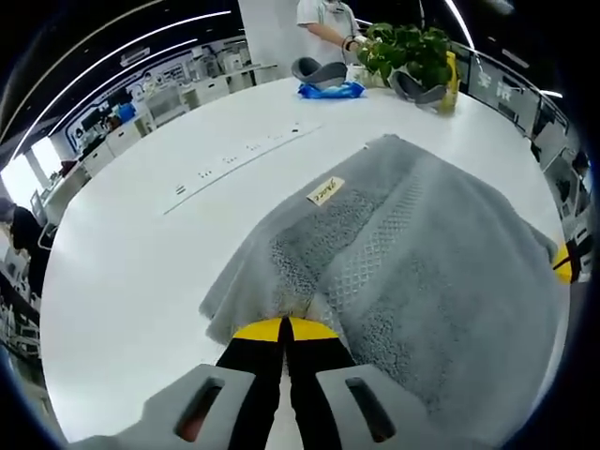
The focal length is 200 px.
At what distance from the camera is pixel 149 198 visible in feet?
0.794

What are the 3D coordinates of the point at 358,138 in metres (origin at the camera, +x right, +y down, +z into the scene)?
(0.098, -0.136, 0.267)

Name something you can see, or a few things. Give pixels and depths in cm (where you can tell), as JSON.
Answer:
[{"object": "person", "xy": [326, 23]}, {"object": "potted plant", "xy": [410, 49]}, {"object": "blue packet", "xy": [330, 89], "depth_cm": 41.8}, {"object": "grey towel", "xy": [413, 253], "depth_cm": 12.7}, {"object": "white table", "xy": [142, 273], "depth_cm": 15.7}, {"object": "small yellow label", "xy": [324, 189], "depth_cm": 16.4}]

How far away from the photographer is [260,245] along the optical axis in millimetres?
135

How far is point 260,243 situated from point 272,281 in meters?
0.031

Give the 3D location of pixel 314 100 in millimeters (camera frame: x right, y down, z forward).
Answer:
(53, -322, 425)

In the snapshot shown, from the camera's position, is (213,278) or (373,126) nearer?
(213,278)

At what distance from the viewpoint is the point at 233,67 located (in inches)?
91.42

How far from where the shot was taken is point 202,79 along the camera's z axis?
2.031m

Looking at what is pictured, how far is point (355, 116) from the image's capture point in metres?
0.332

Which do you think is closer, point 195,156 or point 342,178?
point 342,178

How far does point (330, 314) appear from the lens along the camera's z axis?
104 millimetres

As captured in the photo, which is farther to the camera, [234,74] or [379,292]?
[234,74]

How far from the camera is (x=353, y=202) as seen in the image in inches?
6.08

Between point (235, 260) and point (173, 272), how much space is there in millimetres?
72

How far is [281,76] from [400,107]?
2.838 m

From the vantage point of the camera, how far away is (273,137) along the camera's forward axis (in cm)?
29.6

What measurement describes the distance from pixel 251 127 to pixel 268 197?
8.59 inches
